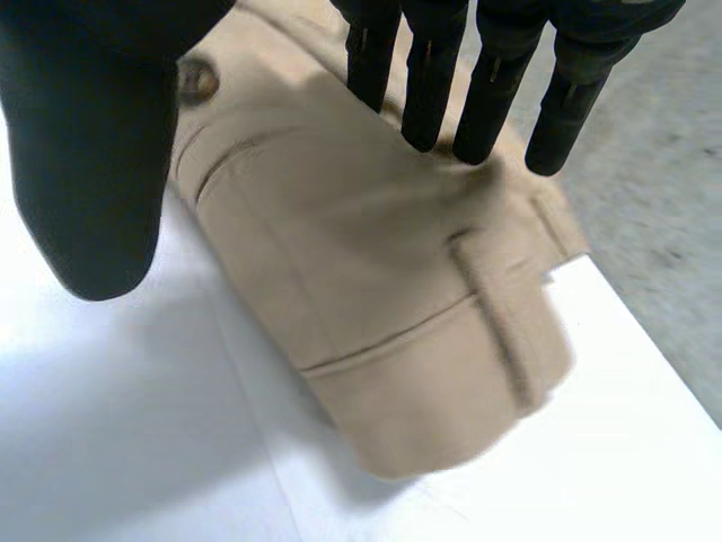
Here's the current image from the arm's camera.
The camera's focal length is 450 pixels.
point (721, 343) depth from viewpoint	49 centimeters
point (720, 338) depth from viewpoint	49 centimeters
